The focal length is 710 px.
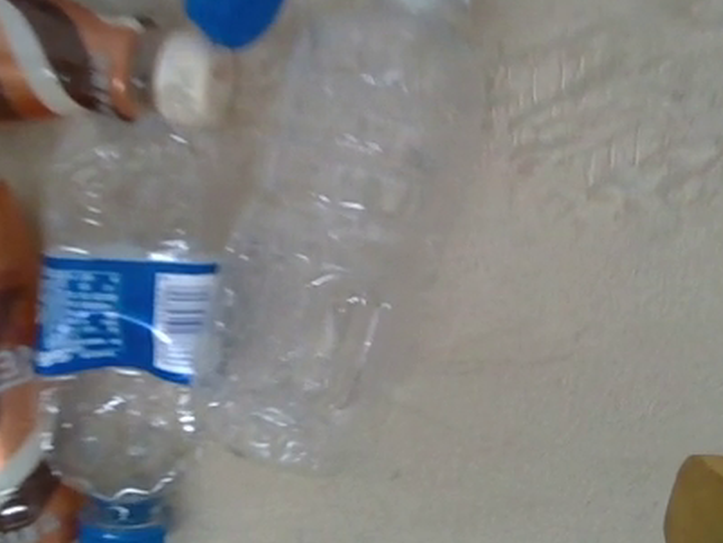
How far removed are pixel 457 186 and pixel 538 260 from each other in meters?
0.036

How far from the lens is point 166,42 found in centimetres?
23.3

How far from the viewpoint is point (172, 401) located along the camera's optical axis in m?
0.240

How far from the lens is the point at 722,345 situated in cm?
22.0

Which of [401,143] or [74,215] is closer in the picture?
[401,143]

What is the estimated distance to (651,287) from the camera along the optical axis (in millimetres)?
224

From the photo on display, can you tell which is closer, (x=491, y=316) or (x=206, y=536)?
(x=491, y=316)

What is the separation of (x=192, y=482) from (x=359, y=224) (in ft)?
0.439

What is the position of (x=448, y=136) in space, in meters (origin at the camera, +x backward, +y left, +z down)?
(-0.213, -0.026, -0.041)

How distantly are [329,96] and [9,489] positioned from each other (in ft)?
0.567

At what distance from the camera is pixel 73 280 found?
0.220 metres

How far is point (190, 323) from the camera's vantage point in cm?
22.8

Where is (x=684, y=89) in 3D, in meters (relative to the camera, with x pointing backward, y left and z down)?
(-0.221, -0.098, -0.056)

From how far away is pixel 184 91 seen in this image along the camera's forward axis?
23.2cm

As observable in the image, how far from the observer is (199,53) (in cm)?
23.1

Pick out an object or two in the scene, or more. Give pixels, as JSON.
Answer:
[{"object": "clear white-capped bottle", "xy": [341, 237]}]

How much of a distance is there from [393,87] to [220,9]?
2.60 inches

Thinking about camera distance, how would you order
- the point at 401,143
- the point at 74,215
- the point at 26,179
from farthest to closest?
the point at 26,179, the point at 74,215, the point at 401,143
